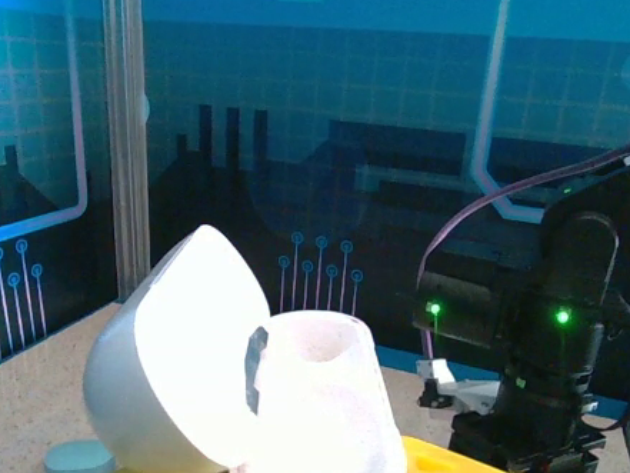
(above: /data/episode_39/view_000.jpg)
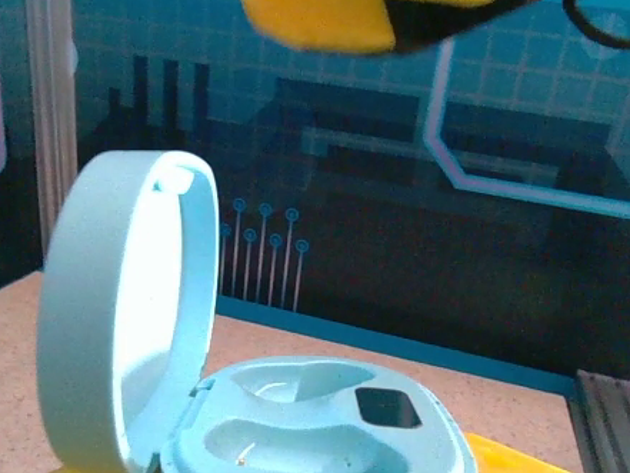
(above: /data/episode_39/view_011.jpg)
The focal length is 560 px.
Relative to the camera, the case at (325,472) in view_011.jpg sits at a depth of 6.8 cm.
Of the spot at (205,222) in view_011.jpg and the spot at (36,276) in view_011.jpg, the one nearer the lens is the spot at (205,222) in view_011.jpg.
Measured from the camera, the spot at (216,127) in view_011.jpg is 71.0 cm away.
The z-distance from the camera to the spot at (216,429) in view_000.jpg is 5.9 cm.
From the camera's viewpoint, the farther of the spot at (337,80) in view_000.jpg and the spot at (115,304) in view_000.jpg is the spot at (115,304) in view_000.jpg.
